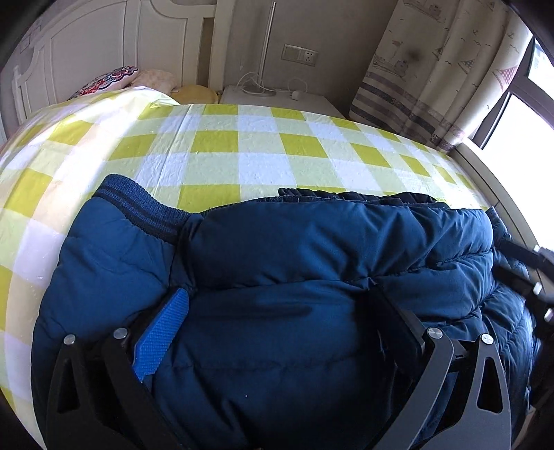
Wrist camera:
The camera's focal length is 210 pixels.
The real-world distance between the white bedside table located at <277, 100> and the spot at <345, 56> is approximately 0.466 m.
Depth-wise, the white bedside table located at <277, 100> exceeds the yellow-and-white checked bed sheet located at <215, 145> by 0.513 m.
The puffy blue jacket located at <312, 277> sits 0.106 m from the camera.
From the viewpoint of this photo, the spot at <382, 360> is 0.079 m away.
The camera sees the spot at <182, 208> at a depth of 0.158 m.
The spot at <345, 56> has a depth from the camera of 0.746 m.
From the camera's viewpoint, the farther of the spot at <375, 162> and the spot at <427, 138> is the spot at <427, 138>.
